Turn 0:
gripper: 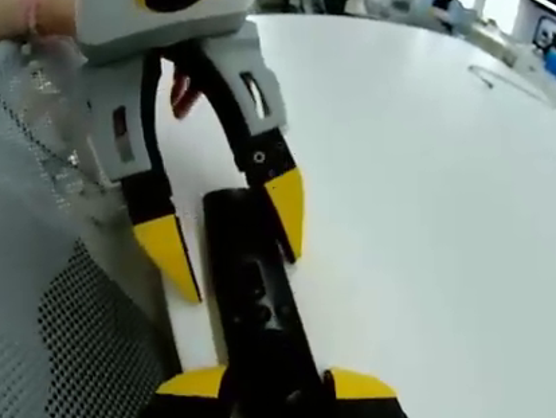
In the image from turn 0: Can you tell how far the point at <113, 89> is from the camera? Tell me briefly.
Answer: Its depth is about 103 mm.
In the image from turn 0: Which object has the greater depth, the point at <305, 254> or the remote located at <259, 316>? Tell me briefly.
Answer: The point at <305, 254>, it's more distant.
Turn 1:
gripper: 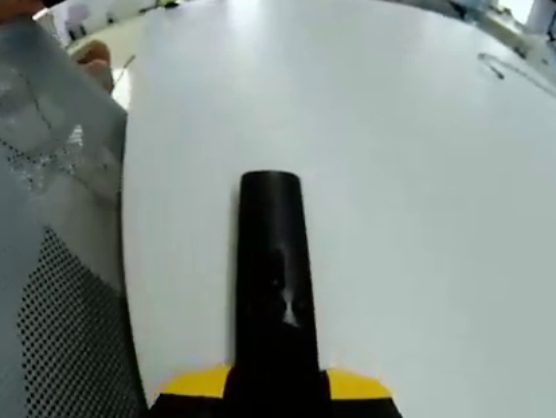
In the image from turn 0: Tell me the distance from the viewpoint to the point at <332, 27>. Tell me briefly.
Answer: 550 mm.
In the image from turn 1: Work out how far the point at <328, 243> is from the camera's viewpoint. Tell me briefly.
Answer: About 159 mm from the camera.
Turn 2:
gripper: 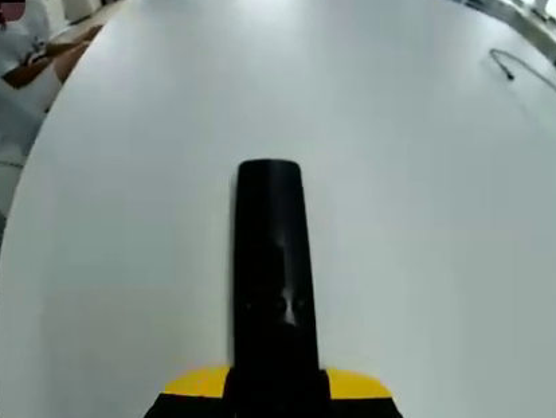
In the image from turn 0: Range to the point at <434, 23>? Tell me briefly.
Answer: Looks like 1685 mm.
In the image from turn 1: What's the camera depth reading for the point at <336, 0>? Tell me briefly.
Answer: About 547 mm from the camera.
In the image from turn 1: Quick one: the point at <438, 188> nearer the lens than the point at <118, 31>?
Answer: Yes.
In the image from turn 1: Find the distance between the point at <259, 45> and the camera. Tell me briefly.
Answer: Close to 324 mm.
